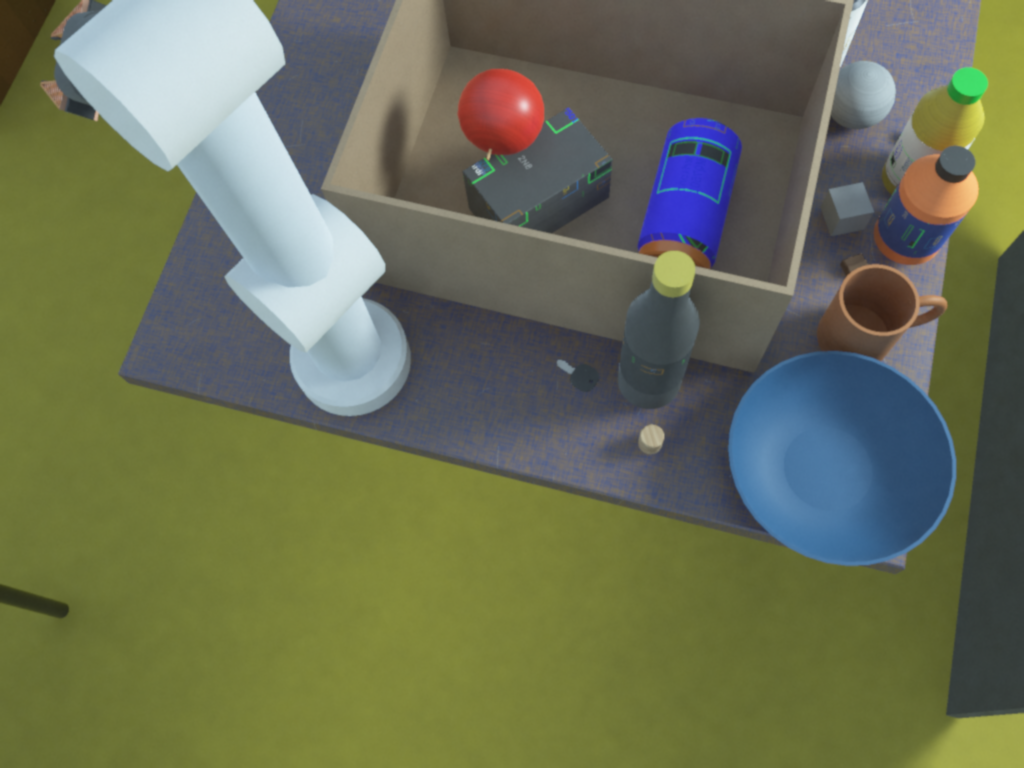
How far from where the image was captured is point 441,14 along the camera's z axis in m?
1.026

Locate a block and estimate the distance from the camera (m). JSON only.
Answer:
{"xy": [847, 209], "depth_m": 0.956}

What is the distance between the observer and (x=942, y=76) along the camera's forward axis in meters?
1.044

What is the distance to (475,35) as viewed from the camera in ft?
3.468

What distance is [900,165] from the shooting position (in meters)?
0.959

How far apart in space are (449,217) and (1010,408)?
1210 millimetres

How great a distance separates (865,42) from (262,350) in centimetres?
71.8

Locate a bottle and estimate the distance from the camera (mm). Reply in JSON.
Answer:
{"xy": [939, 123], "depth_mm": 888}

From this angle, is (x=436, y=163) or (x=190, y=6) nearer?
(x=190, y=6)

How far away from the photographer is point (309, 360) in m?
0.928

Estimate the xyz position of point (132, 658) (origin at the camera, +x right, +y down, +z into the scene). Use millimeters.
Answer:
(-653, 472, 1695)

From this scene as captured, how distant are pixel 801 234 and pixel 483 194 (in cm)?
30.1

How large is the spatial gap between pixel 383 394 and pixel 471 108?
0.274 m

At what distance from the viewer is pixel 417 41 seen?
97.1cm

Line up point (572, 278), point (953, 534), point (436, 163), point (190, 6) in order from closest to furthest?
point (190, 6), point (572, 278), point (436, 163), point (953, 534)

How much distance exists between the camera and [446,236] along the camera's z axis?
2.798 feet

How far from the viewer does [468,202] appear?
998mm

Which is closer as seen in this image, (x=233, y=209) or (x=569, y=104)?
(x=233, y=209)

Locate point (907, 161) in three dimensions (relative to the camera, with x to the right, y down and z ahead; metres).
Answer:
(0.380, -0.214, 0.946)
